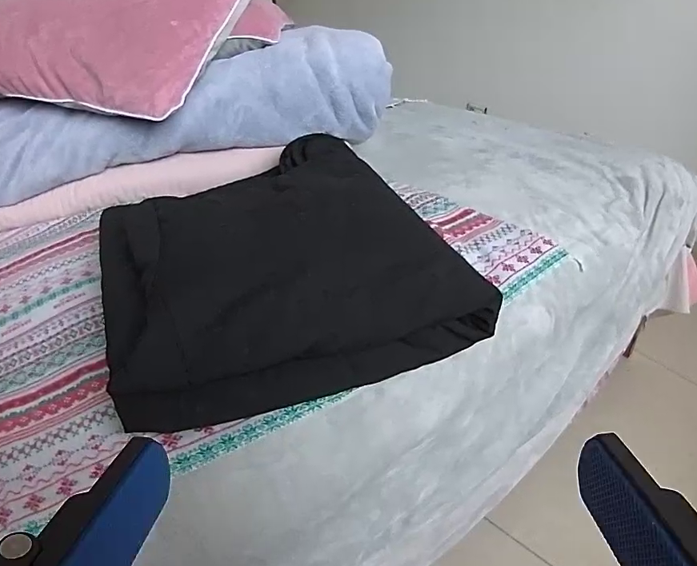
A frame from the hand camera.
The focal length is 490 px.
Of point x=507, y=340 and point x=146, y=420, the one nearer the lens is point x=146, y=420.
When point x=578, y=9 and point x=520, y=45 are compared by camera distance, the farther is point x=520, y=45.
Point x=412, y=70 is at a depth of 180.9 cm.
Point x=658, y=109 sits 115.7 cm from the camera.
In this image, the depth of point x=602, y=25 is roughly 118.6 cm.
